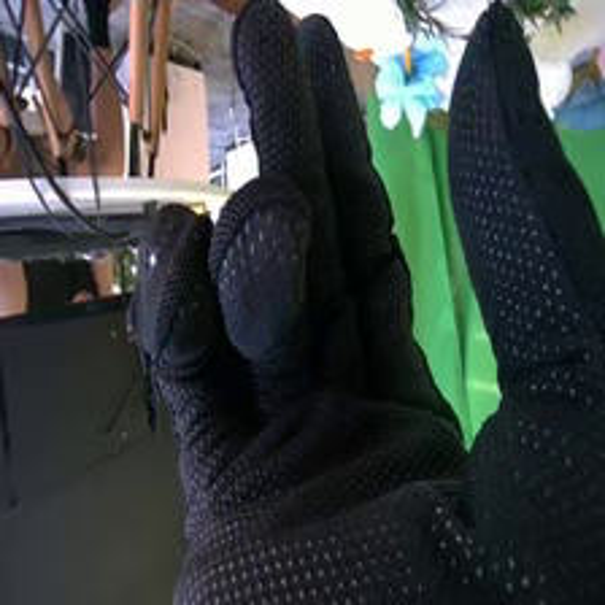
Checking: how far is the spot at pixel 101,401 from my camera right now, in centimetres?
50.9 cm
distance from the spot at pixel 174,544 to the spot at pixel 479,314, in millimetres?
820 mm
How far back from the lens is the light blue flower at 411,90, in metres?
0.206 m
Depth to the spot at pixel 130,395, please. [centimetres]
54.2 cm
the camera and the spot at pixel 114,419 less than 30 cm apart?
no
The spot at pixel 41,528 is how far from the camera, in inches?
17.6 in
